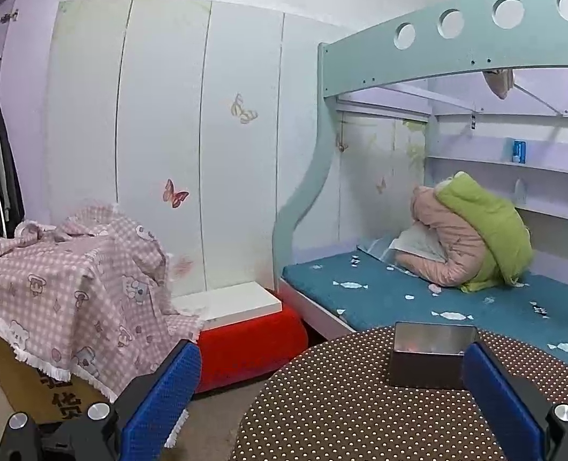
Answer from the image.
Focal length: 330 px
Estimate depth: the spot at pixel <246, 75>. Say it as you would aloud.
One hundred forty-nine centimetres
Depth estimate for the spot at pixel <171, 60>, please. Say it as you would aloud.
One hundred thirty-two centimetres
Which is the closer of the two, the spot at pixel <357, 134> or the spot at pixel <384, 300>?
The spot at pixel <384, 300>
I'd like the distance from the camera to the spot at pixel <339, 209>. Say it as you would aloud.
One hundred eighty-seven centimetres
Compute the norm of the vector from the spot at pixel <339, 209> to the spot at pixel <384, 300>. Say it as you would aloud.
Sixty-nine centimetres
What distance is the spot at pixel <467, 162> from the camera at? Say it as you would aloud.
One hundred eighty-one centimetres
